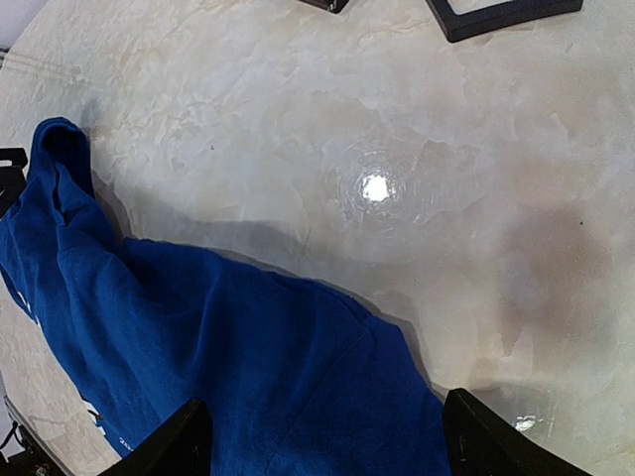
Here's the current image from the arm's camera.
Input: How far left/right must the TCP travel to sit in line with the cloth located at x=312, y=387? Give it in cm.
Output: 0.4 cm to the left, approximately.
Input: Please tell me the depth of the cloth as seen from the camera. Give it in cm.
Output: I'd say 10.7 cm.
